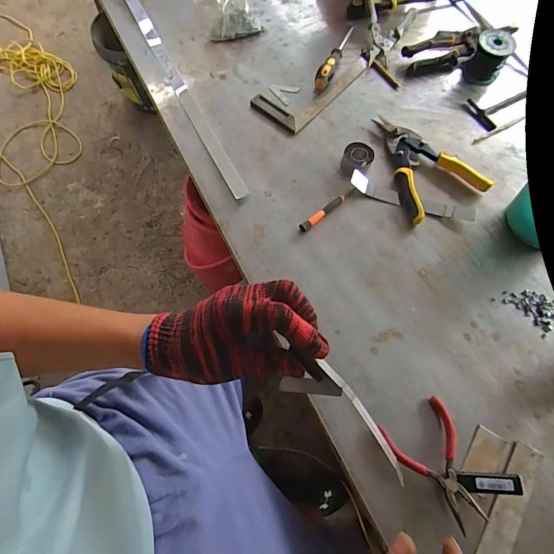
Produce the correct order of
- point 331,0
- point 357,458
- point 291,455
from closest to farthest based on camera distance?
1. point 357,458
2. point 331,0
3. point 291,455

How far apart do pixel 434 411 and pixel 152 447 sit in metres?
0.374

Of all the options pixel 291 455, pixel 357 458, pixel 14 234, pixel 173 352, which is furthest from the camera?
pixel 14 234

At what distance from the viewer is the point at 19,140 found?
1.606 m

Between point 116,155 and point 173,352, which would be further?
point 116,155

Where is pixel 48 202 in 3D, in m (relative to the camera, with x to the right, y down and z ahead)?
(-0.941, -0.306, 1.511)

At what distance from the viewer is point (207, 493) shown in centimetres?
42.9

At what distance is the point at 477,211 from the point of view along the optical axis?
2.078 ft

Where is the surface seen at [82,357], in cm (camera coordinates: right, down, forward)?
(-17.2, 7.1, 32.5)

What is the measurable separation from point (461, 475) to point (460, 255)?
327 mm

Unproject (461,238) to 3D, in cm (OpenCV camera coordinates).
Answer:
(31.3, -6.6, 62.0)

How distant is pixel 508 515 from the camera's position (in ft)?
1.545

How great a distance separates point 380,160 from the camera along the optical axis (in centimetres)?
67.3

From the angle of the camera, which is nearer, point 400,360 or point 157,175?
point 400,360

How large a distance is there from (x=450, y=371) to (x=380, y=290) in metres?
0.153

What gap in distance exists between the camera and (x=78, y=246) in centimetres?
145.0

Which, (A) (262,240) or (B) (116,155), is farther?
(B) (116,155)

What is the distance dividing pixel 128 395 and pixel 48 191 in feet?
4.609

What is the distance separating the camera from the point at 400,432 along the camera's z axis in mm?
512

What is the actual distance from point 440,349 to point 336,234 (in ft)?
0.788

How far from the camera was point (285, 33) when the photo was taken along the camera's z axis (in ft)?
2.608

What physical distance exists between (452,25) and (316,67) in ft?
1.242

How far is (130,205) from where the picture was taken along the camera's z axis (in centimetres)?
150.4
